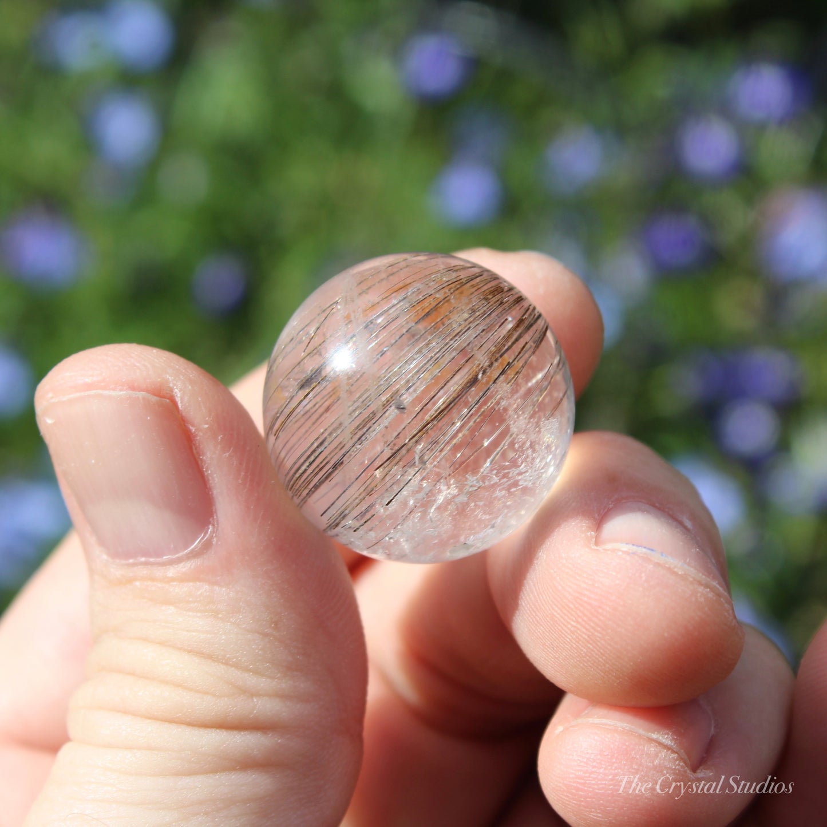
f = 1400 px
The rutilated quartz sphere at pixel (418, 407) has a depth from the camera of 4.4 inches.
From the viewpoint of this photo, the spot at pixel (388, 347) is 4.4 inches away.
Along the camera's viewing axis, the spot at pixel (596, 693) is 4.7 inches out.
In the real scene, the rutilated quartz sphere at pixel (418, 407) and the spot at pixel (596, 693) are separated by 1.2 inches, point to point.
